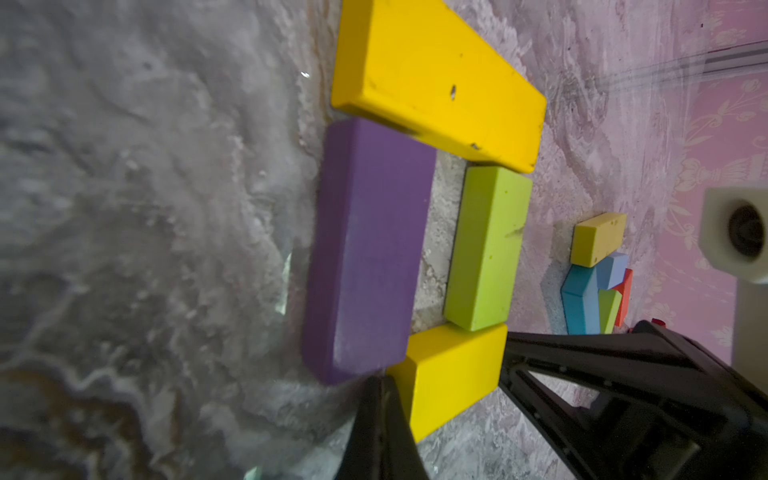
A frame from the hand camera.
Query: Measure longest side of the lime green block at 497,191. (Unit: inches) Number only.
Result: 2.3
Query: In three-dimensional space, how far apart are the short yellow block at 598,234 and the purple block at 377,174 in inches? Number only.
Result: 8.3
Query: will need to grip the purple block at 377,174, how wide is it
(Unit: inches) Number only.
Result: 1.2
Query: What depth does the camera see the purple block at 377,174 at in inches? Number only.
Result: 2.6
